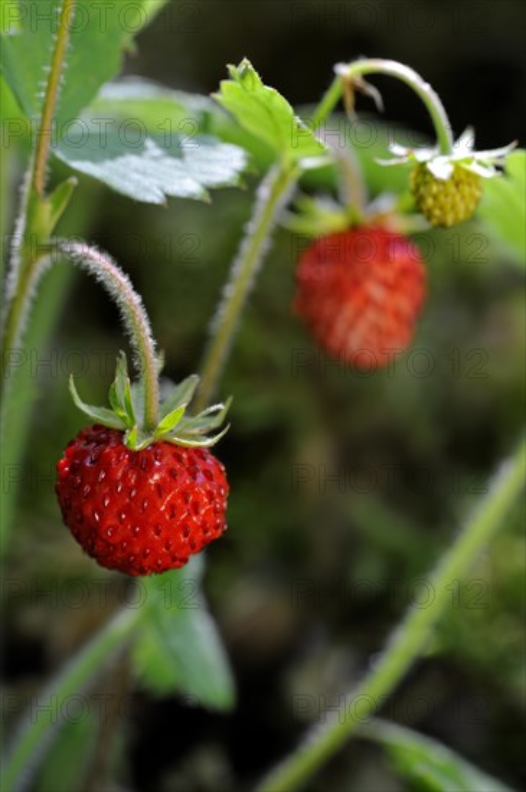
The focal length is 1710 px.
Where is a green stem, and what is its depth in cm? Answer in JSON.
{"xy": [244, 274], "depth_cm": 17.2}
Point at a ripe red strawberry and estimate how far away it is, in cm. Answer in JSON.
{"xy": [143, 478], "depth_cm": 14.2}
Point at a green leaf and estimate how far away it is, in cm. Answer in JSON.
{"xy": [153, 163], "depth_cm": 15.5}
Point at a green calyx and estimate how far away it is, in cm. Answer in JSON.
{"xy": [169, 414], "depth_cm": 14.3}
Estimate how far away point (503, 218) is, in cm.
17.3
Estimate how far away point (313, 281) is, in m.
0.185
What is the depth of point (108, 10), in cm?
15.7
